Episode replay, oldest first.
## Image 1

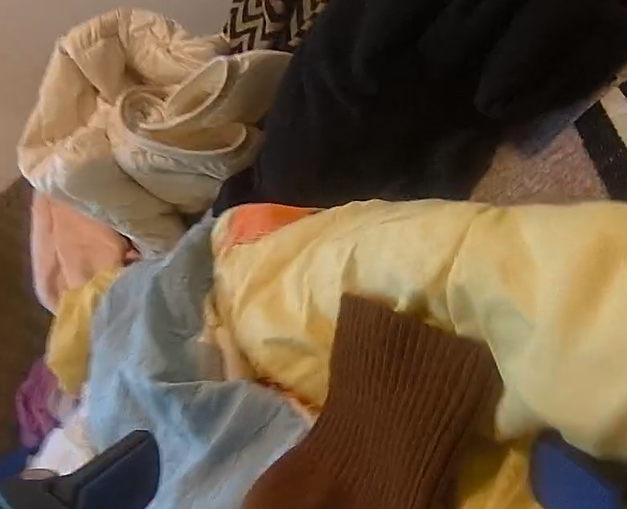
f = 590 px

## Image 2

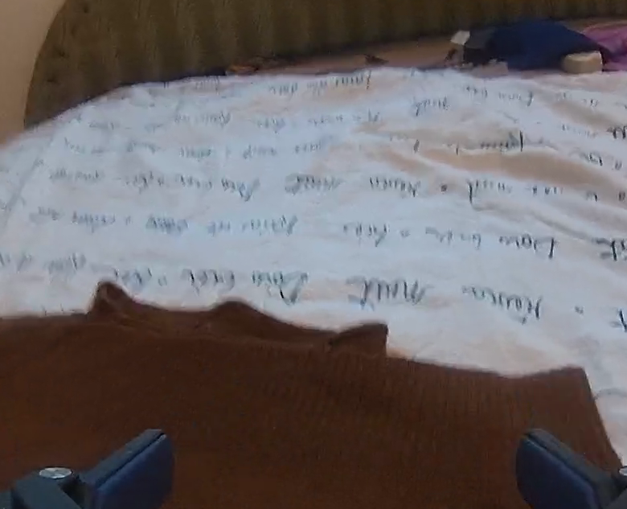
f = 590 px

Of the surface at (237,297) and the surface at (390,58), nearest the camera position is the surface at (237,297).
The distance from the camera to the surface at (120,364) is 26.1 centimeters.
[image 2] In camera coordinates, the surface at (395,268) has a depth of 32.3 centimeters.
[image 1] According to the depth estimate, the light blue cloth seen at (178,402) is 23.1 centimeters from the camera.
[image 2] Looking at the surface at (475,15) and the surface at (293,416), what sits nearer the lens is the surface at (293,416).
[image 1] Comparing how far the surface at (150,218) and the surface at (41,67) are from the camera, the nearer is the surface at (150,218).
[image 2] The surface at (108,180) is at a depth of 51.9 centimeters.
